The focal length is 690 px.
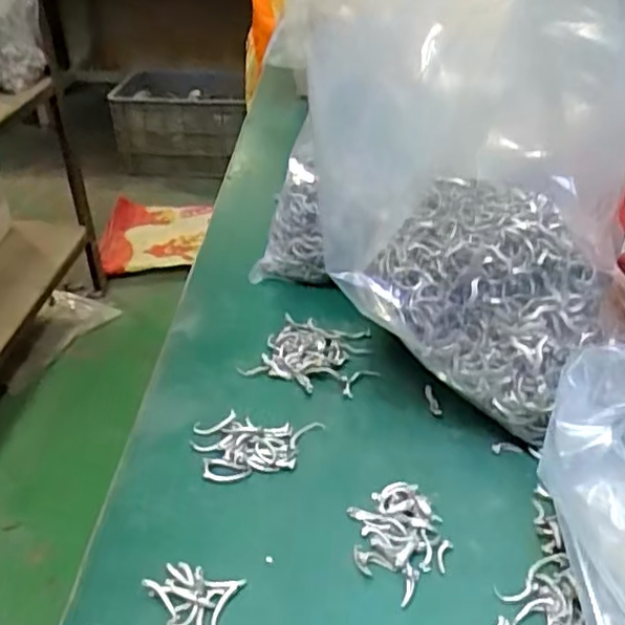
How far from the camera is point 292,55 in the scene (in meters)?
1.002

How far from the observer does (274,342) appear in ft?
1.815

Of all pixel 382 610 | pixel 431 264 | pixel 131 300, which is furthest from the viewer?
pixel 131 300

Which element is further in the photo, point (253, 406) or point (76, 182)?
point (76, 182)

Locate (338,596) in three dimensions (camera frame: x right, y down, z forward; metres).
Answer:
(0.014, 0.156, 0.380)

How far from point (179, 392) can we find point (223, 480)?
93 mm

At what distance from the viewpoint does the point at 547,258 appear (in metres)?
0.472

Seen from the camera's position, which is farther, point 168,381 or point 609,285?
point 168,381

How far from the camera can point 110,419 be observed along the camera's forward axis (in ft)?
5.217

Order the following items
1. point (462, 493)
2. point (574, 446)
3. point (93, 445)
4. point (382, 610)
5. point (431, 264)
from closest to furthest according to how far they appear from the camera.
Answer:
point (574, 446) < point (382, 610) < point (462, 493) < point (431, 264) < point (93, 445)

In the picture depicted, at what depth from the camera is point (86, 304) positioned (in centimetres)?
189.0

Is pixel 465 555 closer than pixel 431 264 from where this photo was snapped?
Yes

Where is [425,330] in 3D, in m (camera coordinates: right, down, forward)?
(0.080, 0.013, 0.491)

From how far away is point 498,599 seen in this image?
14.77 inches

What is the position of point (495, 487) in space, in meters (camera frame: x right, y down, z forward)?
(0.119, 0.113, 0.446)

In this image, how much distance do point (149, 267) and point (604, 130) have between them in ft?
5.010

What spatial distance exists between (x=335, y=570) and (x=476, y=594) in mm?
79

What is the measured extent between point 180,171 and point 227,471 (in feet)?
7.167

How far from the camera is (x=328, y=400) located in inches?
19.98

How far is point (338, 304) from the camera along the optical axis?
2.001 ft

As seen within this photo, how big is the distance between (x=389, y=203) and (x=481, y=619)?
0.315m

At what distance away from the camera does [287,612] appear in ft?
1.219

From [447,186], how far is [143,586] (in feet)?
1.150
